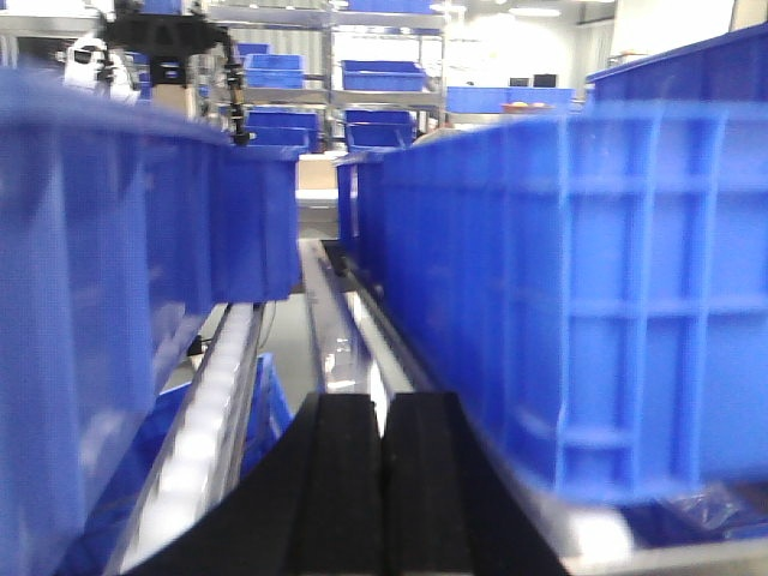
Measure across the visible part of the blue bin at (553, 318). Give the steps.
True span ~ 15.5 cm
Edges: (553, 115), (553, 491)
Apparent span = 491 - 115 = 376 px
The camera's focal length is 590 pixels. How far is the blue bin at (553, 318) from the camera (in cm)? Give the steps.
Depth = focal length * true span / apparent span = 590 * 15.5 / 376 = 24.3 cm
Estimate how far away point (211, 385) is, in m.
0.429
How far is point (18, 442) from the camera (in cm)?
19.3
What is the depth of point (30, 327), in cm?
19.2
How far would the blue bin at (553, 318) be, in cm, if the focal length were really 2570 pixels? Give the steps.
Depth = focal length * true span / apparent span = 2570 * 15.5 / 376 = 105.9 cm
